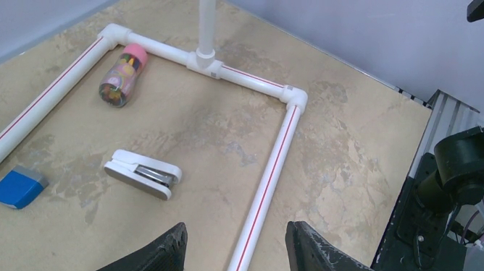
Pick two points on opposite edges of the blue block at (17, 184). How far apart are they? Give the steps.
Real size ≈ 4.8 cm
Edges: (7, 174), (33, 200)
Size in pixels = √((33 − 7)² + (200 − 174)²) = 37 px
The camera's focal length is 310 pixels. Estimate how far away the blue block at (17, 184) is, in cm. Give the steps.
Distance from the camera = focal length × real size ÷ size in pixels = 310 × 4.8 ÷ 37 = 40.2 cm
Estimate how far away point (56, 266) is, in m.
0.384
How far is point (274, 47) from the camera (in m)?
0.674
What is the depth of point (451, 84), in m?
0.655
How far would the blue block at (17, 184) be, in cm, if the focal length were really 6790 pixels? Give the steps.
Distance from the camera = focal length × real size ÷ size in pixels = 6790 × 4.8 ÷ 37 = 880.9 cm
